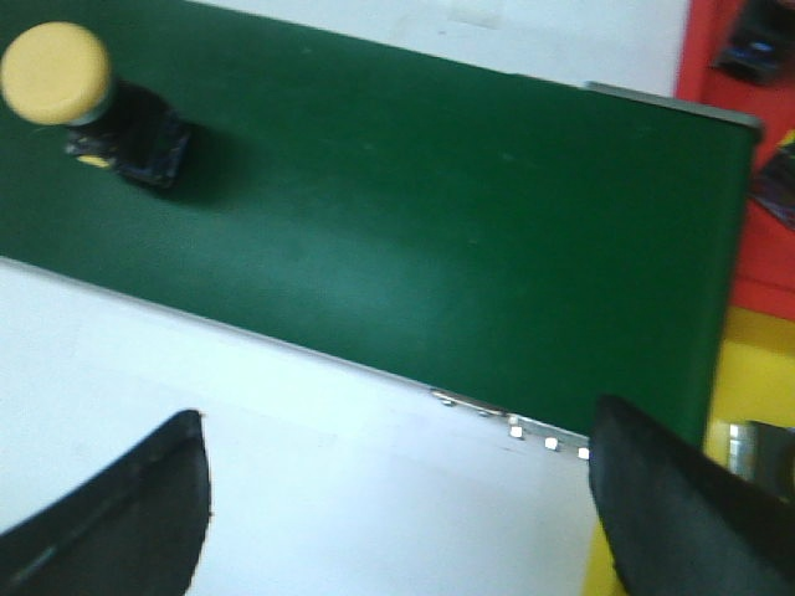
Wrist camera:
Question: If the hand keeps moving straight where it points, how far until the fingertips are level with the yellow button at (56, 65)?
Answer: 0.128m

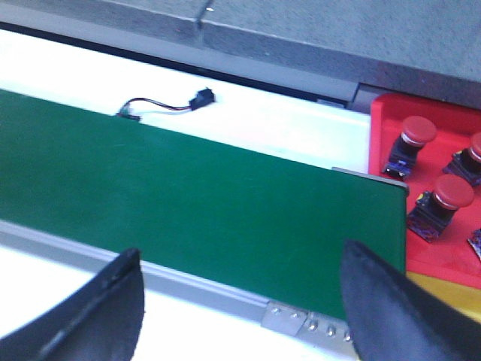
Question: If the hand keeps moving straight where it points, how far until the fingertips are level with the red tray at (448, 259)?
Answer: 0.248m

